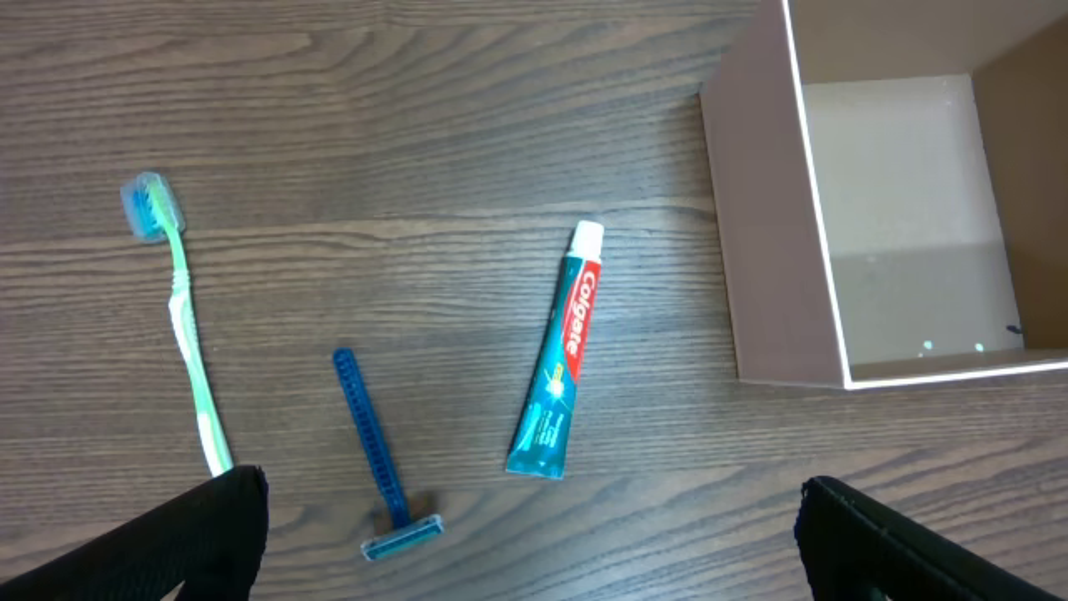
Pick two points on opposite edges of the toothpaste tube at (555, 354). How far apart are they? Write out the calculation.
Actual size ~ 14.5 cm
Edge pixels: (533, 474), (581, 220)
Size in the image = sqrt((581 - 533)**2 + (474 - 220)**2) = 258 px
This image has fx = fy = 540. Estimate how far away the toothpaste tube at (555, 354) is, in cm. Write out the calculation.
Depth = focal length * actual size / size in the image = 540 * 14.5 / 258 = 30.3 cm
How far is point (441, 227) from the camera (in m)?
0.32
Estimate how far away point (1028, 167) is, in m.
0.32
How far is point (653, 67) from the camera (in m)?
0.34
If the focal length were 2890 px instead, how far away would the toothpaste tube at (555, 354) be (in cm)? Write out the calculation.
Depth = focal length * actual size / size in the image = 2890 * 14.5 / 258 = 162.4 cm
